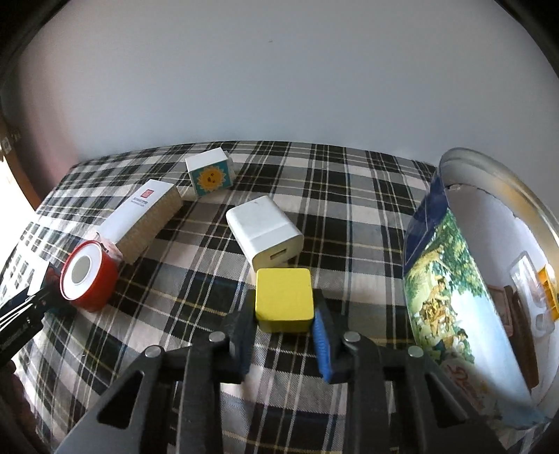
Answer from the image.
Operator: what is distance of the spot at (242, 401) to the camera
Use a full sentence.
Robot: Relative to the camera, the spot at (242, 401) sits at a depth of 0.088 metres.
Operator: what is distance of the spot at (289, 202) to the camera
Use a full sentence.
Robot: Relative to the camera, the spot at (289, 202) sits at a depth of 0.182 metres.
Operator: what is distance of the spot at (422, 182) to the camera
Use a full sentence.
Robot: Relative to the camera, the spot at (422, 182) sits at a depth of 0.207 metres.
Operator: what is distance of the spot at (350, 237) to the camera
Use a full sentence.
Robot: Relative to the camera, the spot at (350, 237) sits at a depth of 0.156 metres.
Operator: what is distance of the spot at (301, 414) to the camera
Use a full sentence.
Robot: Relative to the camera, the spot at (301, 414) sits at a depth of 0.083 metres.
